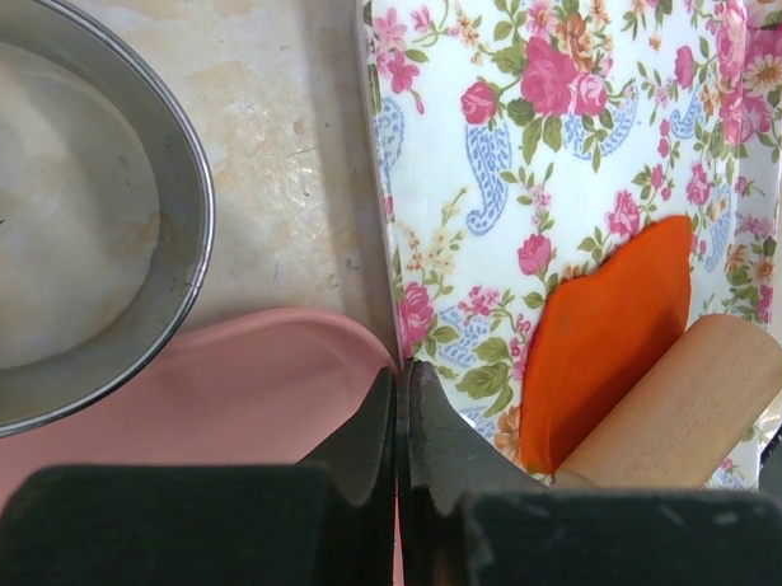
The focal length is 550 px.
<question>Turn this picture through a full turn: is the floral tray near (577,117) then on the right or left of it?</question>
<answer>right</answer>
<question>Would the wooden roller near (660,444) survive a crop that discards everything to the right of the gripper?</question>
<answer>no</answer>
